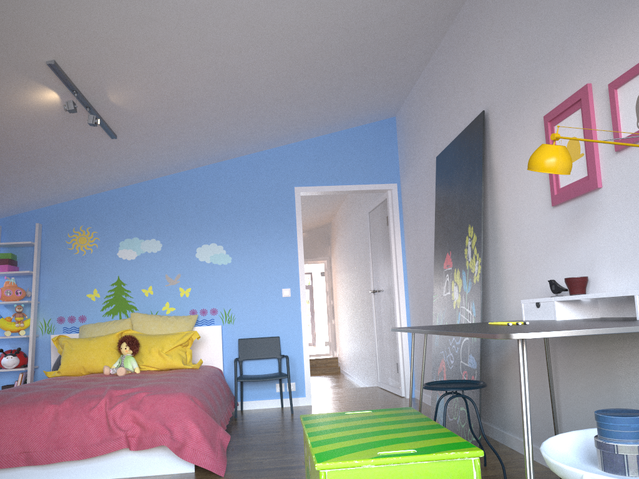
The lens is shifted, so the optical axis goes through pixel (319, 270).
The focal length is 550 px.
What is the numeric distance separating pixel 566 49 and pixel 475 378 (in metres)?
1.81

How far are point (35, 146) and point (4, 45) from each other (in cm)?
131

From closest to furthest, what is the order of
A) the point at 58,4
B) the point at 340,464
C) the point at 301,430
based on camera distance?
the point at 340,464 < the point at 58,4 < the point at 301,430

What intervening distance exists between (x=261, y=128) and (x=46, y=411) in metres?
2.87

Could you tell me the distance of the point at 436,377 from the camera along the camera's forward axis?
4.00m

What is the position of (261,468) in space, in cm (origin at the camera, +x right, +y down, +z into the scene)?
(-32, 111, 309)

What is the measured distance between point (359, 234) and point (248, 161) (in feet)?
9.97

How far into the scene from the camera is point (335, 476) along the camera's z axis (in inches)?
60.4

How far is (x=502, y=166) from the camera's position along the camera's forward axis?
3.18 m

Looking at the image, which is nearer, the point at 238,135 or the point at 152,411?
the point at 152,411

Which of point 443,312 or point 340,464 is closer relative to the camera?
point 340,464

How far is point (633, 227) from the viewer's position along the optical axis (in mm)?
2070

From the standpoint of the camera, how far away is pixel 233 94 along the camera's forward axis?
157 inches

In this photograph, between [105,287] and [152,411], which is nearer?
[152,411]

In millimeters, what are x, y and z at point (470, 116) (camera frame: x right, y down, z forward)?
(992, -1003, 3622)

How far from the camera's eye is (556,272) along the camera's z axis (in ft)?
8.65

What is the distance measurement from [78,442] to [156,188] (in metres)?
2.94

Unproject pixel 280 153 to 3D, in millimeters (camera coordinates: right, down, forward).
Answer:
(-388, -1155, 5491)

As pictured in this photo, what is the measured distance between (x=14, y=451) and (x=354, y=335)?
21.4 feet

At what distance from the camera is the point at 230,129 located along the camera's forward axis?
4.65 metres

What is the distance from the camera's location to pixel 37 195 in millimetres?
4873

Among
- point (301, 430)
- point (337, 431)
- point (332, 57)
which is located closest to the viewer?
point (337, 431)

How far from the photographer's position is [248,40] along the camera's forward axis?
330 cm
